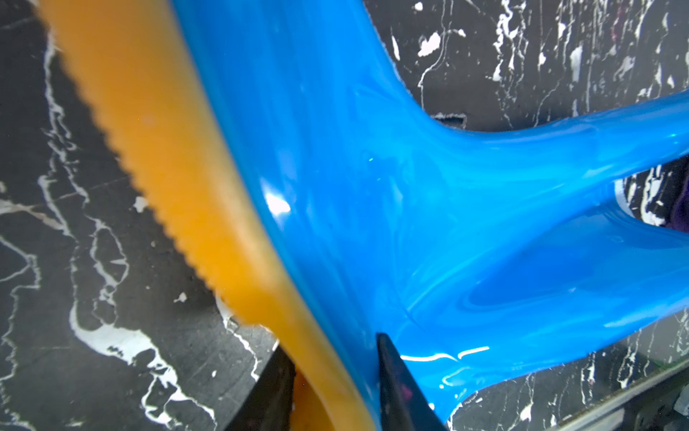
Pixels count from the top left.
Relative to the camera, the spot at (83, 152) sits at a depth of 90 mm.
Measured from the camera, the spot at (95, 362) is 103 mm away.
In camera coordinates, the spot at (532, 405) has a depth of 206 mm.
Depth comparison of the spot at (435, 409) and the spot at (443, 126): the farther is the spot at (435, 409).
